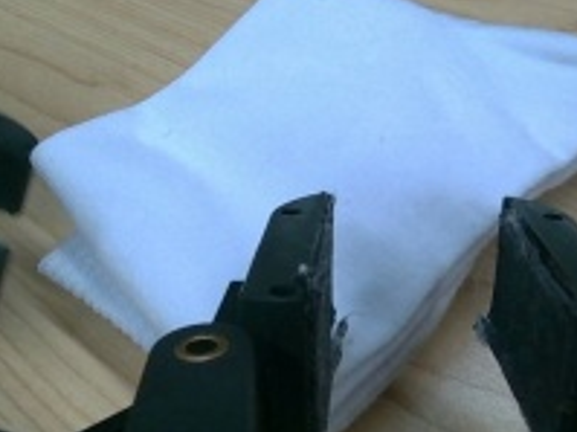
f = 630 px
What distance is the spot at pixel x=245, y=239 from the camera at?
A. 0.11 m
B. 0.08 m
C. 0.22 m
D. 0.16 m
Answer: A. 0.11 m
Is the distance from the camera to the spot at pixel x=189, y=256 greater than the distance to the spot at pixel x=152, y=163?
A. Yes
B. No
Answer: B. No
What's the distance to the spot at pixel x=471, y=207 from the camera position?
A. 0.22 m
B. 0.10 m
Answer: B. 0.10 m
Give the depth of the spot at pixel x=36, y=71 relative to the camera.
A. 0.21 m
B. 0.36 m
C. 0.13 m
Answer: A. 0.21 m
Of the spot at pixel x=195, y=117 and the spot at pixel x=184, y=256, which is a longer way from the camera?
A. the spot at pixel x=195, y=117
B. the spot at pixel x=184, y=256
Answer: A. the spot at pixel x=195, y=117
Taking depth into account, what's the distance between the spot at pixel x=245, y=239 and the spot at pixel x=152, y=163? A rough figure will do.
Answer: 0.04 m.
Let me check the distance from the spot at pixel x=36, y=71 to the spot at pixel x=189, y=256.
A. 0.07 m
B. 0.13 m
Answer: B. 0.13 m
